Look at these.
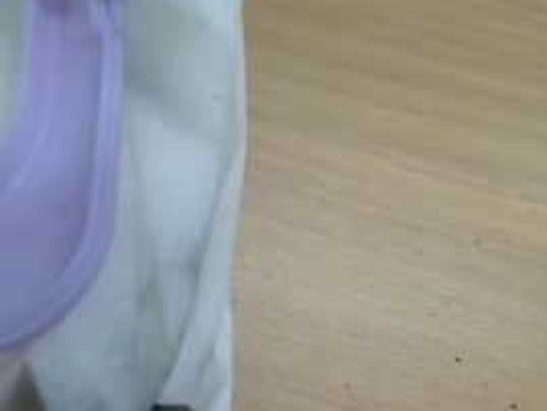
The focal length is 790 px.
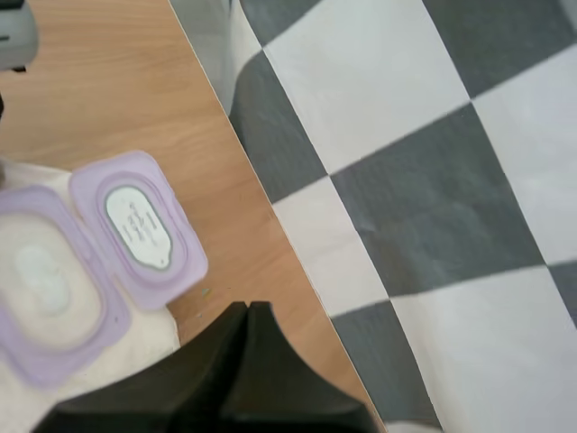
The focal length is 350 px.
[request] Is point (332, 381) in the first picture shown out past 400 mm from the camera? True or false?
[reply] false
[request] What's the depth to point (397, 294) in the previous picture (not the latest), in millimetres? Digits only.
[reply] 200
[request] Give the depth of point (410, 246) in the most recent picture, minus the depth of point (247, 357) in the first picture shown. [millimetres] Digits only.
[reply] 177
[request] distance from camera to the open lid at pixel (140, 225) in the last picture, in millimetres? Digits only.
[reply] 253
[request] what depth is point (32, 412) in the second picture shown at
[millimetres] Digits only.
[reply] 186
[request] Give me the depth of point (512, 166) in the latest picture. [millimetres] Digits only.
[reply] 291
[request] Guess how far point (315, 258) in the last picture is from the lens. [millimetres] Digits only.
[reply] 417
